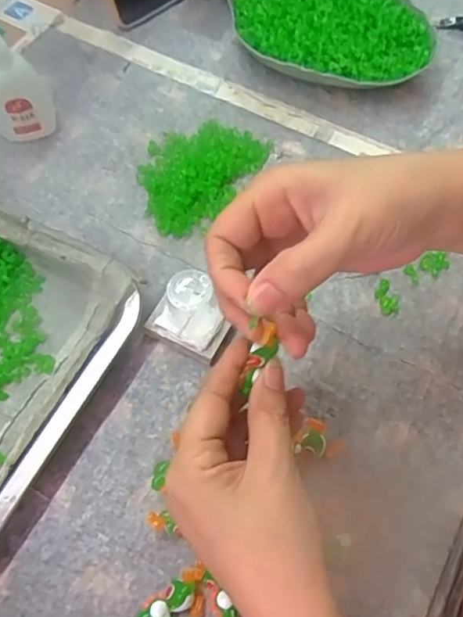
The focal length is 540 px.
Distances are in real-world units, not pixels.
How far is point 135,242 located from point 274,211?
170mm

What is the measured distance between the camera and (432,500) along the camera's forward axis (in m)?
0.304

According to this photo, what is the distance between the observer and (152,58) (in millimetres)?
469

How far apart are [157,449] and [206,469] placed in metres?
0.102

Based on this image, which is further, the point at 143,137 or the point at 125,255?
the point at 143,137

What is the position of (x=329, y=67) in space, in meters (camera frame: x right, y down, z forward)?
(0.078, -0.190, 0.435)

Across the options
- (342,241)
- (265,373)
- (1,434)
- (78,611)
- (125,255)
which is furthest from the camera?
(125,255)

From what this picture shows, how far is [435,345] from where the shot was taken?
348 mm

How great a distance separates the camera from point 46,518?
30.5cm

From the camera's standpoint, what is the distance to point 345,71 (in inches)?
17.10

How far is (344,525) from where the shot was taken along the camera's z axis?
0.297 m

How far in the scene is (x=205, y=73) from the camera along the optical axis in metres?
0.462

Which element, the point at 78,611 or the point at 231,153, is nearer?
the point at 78,611

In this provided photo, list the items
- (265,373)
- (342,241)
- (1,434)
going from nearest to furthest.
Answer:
1. (342,241)
2. (265,373)
3. (1,434)

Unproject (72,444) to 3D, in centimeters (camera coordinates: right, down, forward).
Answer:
(-9.6, 8.3, 32.4)

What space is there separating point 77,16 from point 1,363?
1.081 ft

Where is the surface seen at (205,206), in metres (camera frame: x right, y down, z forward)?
(-0.019, -0.074, 0.396)

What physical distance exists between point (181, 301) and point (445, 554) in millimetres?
208

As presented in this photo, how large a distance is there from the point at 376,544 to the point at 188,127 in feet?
1.089

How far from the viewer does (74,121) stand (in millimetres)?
439

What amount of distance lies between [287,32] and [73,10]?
199 mm

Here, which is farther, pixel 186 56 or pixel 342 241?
pixel 186 56

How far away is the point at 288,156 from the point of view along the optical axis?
1.392 ft
